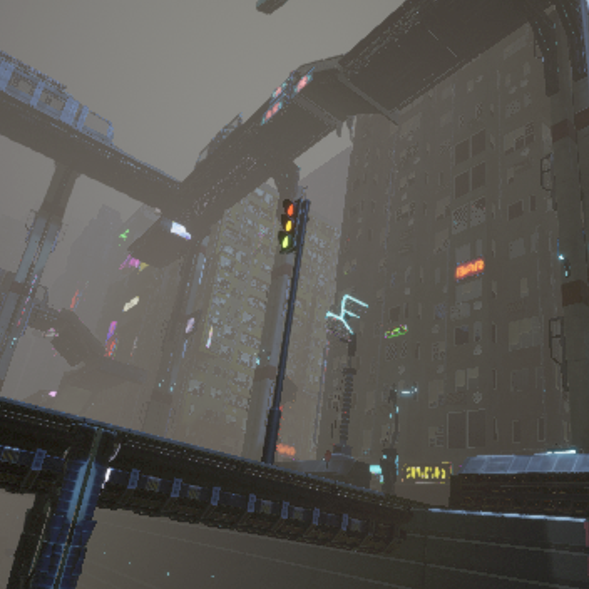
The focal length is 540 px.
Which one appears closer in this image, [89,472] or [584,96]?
[89,472]

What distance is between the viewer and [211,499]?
52.0 feet

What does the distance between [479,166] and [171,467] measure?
32.6 m

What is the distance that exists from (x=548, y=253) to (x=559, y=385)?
8625mm

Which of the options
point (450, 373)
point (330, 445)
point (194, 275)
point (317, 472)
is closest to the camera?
point (317, 472)

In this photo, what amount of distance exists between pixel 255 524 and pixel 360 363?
26.8m

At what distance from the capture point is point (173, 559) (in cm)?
3388

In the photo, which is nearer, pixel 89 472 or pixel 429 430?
pixel 89 472

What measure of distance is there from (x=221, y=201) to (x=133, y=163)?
9.54m

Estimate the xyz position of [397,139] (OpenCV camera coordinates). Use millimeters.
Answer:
(9021, -13654, 48584)

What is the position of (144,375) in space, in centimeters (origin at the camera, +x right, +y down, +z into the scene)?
(-1907, 1037, 6661)

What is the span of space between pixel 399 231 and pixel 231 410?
128ft

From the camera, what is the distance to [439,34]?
3212cm

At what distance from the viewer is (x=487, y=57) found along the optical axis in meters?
43.1

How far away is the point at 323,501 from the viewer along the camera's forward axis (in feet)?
60.0

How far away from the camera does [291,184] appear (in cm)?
4820

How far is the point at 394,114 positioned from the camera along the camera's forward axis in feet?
126

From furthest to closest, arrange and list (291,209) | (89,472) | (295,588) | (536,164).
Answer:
1. (536,164)
2. (295,588)
3. (291,209)
4. (89,472)

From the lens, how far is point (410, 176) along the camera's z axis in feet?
149

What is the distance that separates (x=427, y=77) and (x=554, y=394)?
68.1ft

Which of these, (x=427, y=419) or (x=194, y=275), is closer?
(x=427, y=419)

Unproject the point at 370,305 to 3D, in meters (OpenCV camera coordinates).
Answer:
(6.30, 1.00, 45.36)

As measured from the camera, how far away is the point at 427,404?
121 ft
